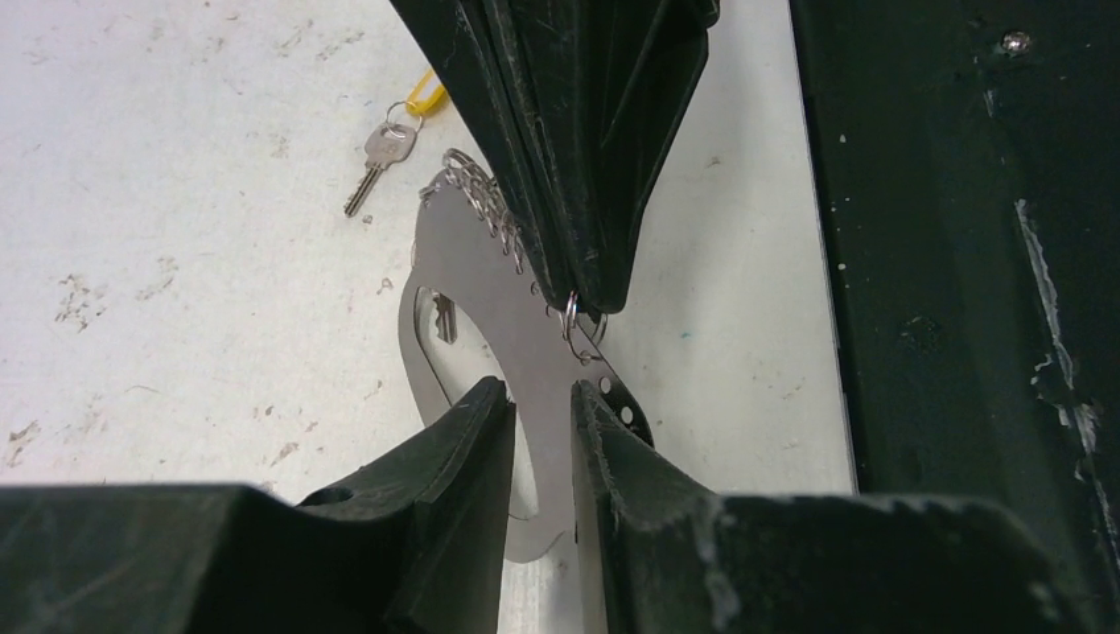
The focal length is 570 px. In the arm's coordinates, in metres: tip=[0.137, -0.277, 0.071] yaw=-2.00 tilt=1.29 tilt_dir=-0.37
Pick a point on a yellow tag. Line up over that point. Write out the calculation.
Yellow tag: pixel (425, 98)
Going straight down, the gripper lands at: (557, 413)
Error right in the picture ~ -0.075 m
Error up in the picture ~ 0.169 m
Picture right, in the arm's axes = (cos(yaw), sin(yaw)) = (cos(-2.00), sin(-2.00)) = (-0.416, -0.909)
Picture up, in the arm's axes = (-sin(yaw), cos(yaw)) = (0.909, -0.416)
Move = error right * picture right + error up * picture up = -0.075 * (-0.416, -0.909) + 0.169 * (0.909, -0.416) = (0.185, -0.002) m
Goal = tip + move = (0.137, -0.277) + (0.185, -0.002) = (0.322, -0.279) m
Length of the move = sqrt(0.185**2 + (-0.002)**2) = 0.185 m
Lined up already (within 0.02 m)? 0.185 >= 0.02, so no
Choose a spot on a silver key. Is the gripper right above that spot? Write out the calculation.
Silver key: pixel (390, 141)
Going straight down, the gripper lands at: (557, 413)
Error right in the picture ~ -0.092 m
Error up in the picture ~ 0.147 m
Picture right, in the arm's axes = (cos(yaw), sin(yaw)) = (cos(-2.00), sin(-2.00)) = (-0.416, -0.909)
Picture up, in the arm's axes = (-sin(yaw), cos(yaw)) = (0.909, -0.416)
Move = error right * picture right + error up * picture up = -0.092 * (-0.416, -0.909) + 0.147 * (0.909, -0.416) = (0.172, 0.022) m
Goal = tip + move = (0.137, -0.277) + (0.172, 0.022) = (0.309, -0.255) m
Length of the move = sqrt(0.172**2 + 0.022**2) = 0.173 m
Lined up (within 0.02 m)? 0.173 >= 0.02, so no
